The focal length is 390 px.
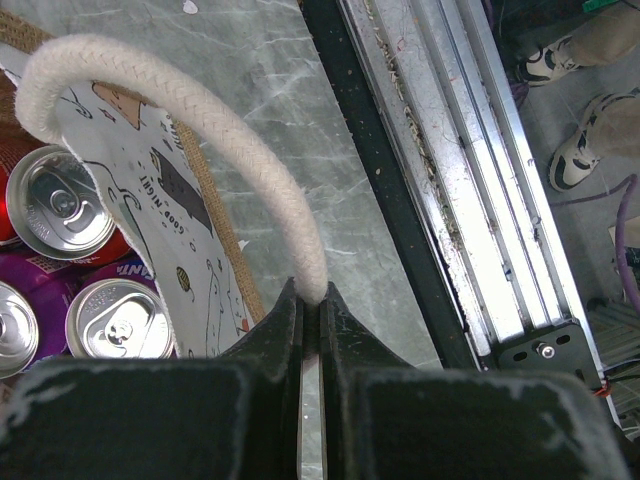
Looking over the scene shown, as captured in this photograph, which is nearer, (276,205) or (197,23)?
(276,205)

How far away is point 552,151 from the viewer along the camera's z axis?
105.6 centimetres

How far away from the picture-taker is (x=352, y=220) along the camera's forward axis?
297mm

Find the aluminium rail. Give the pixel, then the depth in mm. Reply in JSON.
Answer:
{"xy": [480, 150], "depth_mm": 291}

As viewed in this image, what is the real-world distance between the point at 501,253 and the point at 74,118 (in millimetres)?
286

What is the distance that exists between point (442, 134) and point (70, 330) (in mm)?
266

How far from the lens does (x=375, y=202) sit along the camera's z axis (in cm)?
29.6

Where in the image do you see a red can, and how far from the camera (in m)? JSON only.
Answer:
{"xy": [55, 205], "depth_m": 0.182}

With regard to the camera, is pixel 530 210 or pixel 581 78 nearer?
pixel 530 210

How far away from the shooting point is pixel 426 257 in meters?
0.31

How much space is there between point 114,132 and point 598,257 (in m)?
1.27

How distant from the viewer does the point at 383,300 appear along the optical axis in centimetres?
30.5

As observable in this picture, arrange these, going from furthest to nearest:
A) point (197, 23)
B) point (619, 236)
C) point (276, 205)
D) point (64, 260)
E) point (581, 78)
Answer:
point (581, 78) → point (619, 236) → point (197, 23) → point (64, 260) → point (276, 205)

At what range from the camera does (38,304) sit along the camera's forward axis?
7.47 inches

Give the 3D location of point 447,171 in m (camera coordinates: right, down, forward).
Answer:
(0.096, -0.053, 0.293)

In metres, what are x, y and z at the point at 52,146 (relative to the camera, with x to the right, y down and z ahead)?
(-0.123, -0.044, 0.178)

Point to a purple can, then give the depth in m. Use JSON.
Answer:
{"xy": [121, 320], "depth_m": 0.189}

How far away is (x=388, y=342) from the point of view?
30.9 centimetres

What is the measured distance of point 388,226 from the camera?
30.8cm

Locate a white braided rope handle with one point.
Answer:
[201, 111]

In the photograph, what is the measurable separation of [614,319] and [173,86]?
4.044 feet
